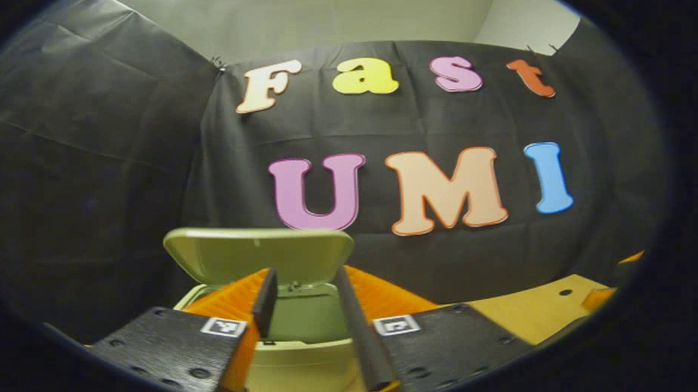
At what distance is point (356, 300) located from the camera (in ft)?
0.347

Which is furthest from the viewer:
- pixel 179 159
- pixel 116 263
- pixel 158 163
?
pixel 179 159

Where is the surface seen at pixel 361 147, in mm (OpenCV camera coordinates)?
(41, -162, 690)

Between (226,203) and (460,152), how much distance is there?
79.2cm

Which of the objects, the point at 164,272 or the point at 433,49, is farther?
the point at 433,49

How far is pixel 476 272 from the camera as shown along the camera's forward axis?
0.628 meters

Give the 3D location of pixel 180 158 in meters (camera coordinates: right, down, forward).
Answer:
(-0.592, -0.143, 0.674)

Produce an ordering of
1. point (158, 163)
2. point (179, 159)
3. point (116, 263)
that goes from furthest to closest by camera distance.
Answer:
point (179, 159)
point (158, 163)
point (116, 263)

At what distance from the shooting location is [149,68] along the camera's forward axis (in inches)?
18.91

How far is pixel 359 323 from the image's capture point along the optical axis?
84mm

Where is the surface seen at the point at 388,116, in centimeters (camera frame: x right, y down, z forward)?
(13.5, -28.4, 70.9)

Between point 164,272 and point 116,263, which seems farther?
point 164,272

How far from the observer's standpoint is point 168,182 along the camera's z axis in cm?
61.8

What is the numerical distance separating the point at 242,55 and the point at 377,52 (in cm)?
91.8

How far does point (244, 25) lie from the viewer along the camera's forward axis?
3.480 ft

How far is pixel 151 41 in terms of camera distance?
0.458m

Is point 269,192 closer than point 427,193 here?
No

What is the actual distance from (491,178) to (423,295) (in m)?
0.449

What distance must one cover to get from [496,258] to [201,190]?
102.9 cm

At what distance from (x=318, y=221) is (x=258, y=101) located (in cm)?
57.4

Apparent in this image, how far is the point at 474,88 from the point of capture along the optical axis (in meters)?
0.677

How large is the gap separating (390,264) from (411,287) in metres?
0.120

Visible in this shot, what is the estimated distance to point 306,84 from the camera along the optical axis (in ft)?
2.625
